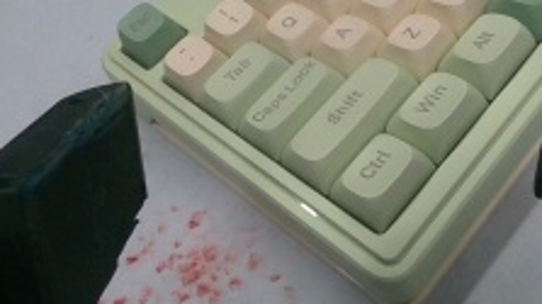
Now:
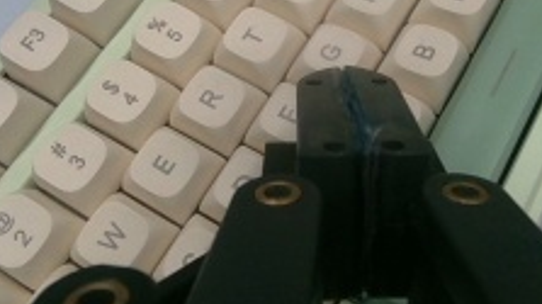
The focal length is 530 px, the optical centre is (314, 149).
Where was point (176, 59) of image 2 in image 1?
out of view
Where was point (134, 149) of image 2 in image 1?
out of view
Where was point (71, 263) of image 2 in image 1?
[299, 4]
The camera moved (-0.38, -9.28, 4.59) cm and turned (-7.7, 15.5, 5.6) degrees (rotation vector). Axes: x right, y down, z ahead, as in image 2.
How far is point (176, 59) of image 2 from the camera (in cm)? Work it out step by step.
Match in image 1: out of view, so can't triangulate
Depth ≈ 12.5 cm
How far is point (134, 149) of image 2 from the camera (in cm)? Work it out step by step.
Match in image 1: out of view, so can't triangulate
Depth ≈ 12.3 cm
